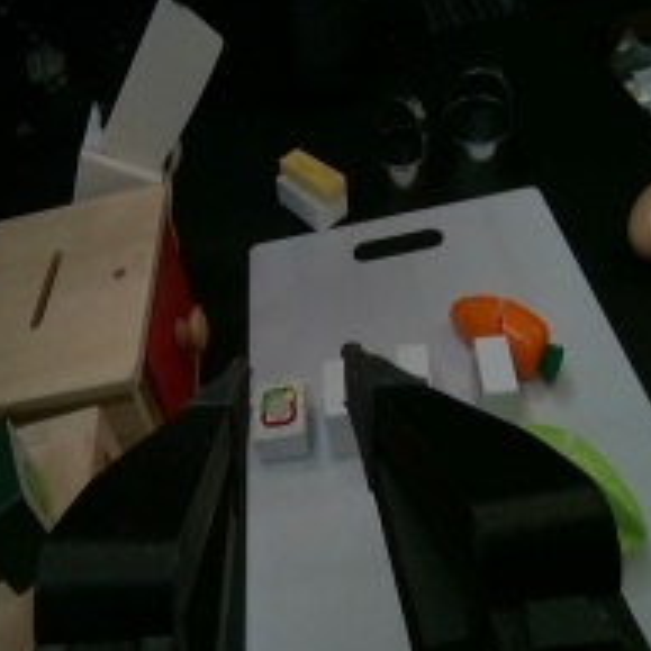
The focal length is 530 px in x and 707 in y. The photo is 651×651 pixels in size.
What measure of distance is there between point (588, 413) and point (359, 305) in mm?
187

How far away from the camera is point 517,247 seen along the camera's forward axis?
485 mm

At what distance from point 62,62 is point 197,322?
66.7 centimetres

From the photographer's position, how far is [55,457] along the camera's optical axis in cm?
24.7

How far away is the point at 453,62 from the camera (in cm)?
68.7

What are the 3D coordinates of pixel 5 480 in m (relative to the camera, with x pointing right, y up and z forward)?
(-0.122, -0.045, 0.194)

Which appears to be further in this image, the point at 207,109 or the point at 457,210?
the point at 207,109

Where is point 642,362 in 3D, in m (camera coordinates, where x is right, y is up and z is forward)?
(0.233, -0.020, 0.405)

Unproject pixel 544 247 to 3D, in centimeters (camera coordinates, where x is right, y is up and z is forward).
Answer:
(19.4, 5.2, 48.1)

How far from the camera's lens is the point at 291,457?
393 millimetres

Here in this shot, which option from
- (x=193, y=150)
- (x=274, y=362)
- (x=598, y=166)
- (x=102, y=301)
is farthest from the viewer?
(x=193, y=150)

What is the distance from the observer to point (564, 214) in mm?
504

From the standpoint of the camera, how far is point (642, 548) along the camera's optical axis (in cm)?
33.0

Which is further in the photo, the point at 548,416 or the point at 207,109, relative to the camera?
the point at 207,109

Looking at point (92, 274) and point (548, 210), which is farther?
point (548, 210)

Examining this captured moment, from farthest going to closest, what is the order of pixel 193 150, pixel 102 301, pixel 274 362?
pixel 193 150
pixel 274 362
pixel 102 301

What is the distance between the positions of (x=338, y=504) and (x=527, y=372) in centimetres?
15.4

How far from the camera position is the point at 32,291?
35.8 cm

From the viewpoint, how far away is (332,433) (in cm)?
37.5

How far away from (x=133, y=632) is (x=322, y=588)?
286mm

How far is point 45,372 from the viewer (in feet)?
1.023

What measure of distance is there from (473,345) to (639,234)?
0.569ft

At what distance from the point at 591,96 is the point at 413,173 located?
0.756 feet
